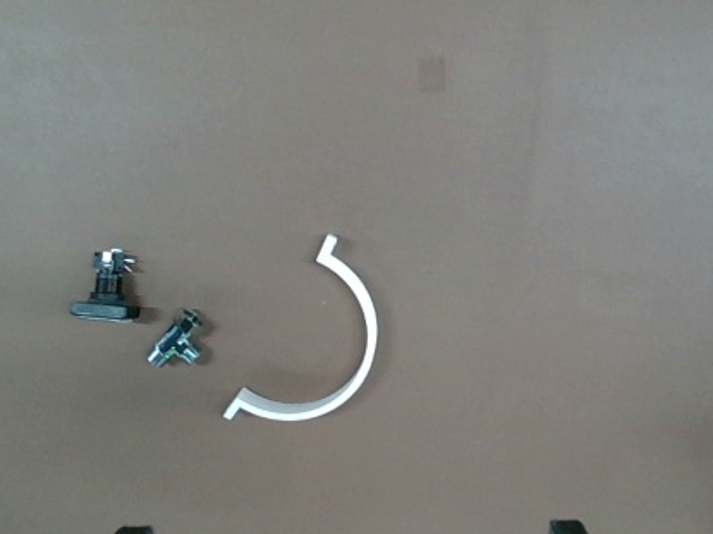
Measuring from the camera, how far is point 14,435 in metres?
0.65

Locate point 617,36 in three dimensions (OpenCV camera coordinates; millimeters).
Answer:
(227, -200, 570)

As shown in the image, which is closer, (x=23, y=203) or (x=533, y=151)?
(x=533, y=151)

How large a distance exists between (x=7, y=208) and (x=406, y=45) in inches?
15.38

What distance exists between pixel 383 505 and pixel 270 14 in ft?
1.52

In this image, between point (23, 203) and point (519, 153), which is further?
point (23, 203)

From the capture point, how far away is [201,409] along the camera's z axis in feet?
2.09

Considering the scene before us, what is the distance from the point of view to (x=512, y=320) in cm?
60.6

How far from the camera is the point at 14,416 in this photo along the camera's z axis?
652mm

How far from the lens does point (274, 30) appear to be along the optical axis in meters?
0.59

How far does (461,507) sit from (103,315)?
1.243 ft

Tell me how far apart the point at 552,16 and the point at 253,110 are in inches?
10.77

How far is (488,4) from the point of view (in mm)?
574

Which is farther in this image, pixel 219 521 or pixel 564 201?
pixel 219 521

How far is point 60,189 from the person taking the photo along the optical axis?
0.62m

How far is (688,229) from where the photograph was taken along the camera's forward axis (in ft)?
1.92

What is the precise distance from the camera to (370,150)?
597 mm

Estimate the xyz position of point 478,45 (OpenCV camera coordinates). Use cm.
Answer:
(10.7, -19.3, 57.9)

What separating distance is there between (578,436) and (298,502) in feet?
0.91

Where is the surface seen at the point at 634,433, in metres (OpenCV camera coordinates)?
(0.264, 0.158, 0.610)

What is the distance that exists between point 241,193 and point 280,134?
63 millimetres
